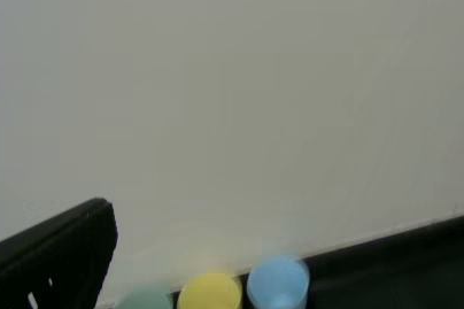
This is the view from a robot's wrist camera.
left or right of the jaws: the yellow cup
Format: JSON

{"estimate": "left"}

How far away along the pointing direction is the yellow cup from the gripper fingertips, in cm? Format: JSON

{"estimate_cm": 24}

